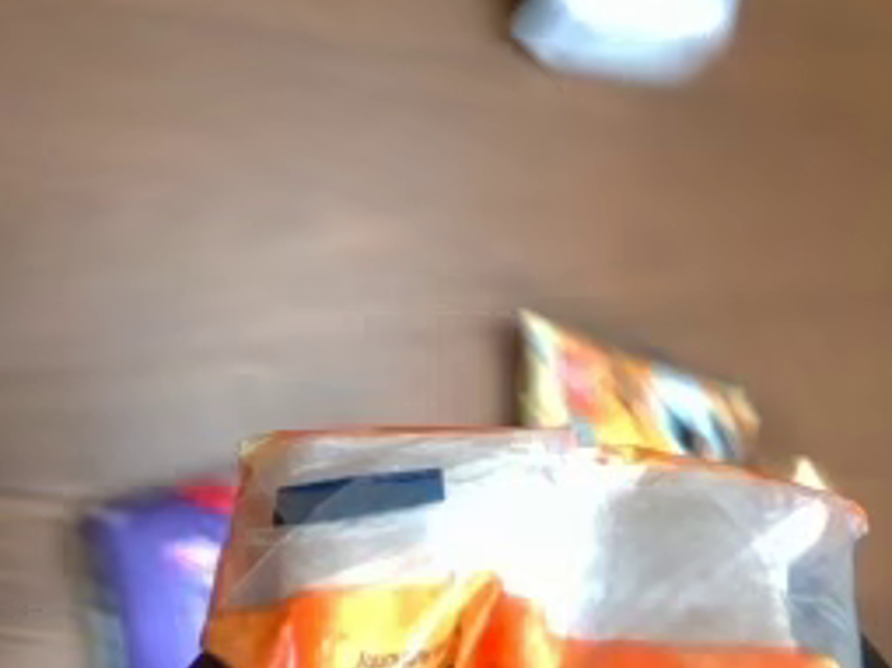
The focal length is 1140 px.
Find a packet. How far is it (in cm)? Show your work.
Location: (536, 627)
Edges: (204, 640), (858, 640)
Span in the image = 858 - 204 = 654 px
Real span: about 4.4 cm
Depth = focal length * real span / span in the image = 1140 * 4.4 / 654 = 7.7 cm
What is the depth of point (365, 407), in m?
0.511
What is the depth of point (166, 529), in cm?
42.2
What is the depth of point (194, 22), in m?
0.515
